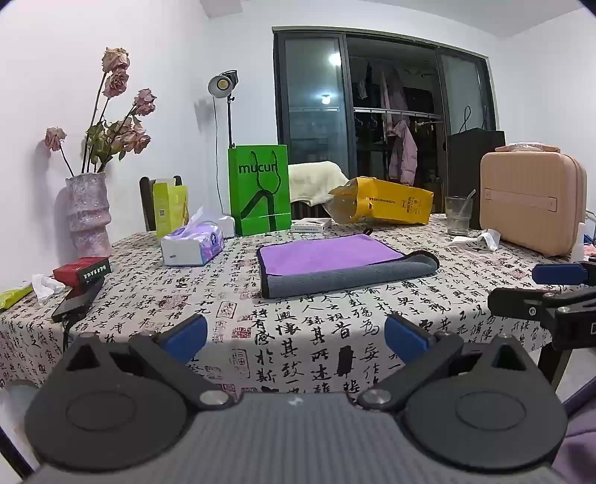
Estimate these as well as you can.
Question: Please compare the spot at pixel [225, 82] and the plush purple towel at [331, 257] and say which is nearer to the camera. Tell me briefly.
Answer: The plush purple towel at [331, 257] is closer to the camera.

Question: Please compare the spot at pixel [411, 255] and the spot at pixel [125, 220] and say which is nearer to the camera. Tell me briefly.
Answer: The spot at pixel [411, 255] is closer to the camera.

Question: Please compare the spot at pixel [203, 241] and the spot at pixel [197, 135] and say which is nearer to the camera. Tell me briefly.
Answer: The spot at pixel [203, 241] is closer to the camera.

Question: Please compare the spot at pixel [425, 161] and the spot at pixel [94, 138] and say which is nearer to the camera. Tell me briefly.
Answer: The spot at pixel [94, 138] is closer to the camera.

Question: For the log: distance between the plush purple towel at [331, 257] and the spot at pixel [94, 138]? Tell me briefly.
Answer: That's roughly 0.62 m.

